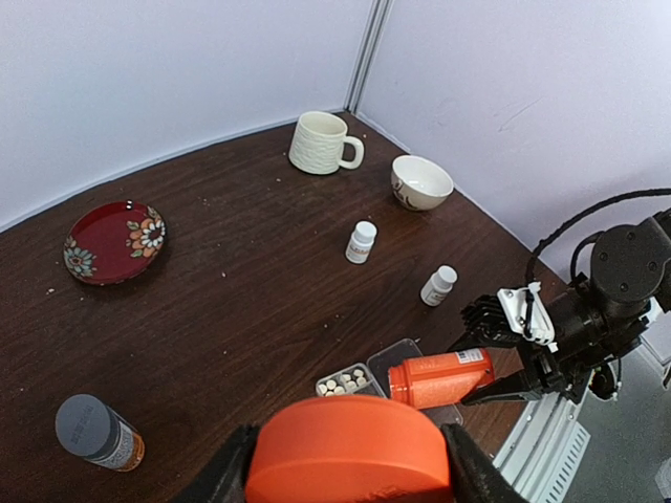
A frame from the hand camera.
Measured horizontally, which is nearer the left border of the photo: the mug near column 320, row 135 or the orange bottle near column 438, row 379?
the mug
In pixel coordinates, is x of the orange bottle near column 438, row 379 minus x of the mug negative or positive?
positive
If a grayscale depth render shows close things white and distant things black, which would be blacker, the small white bottle near column 441, row 282 or the orange bottle near column 438, row 379?
the small white bottle
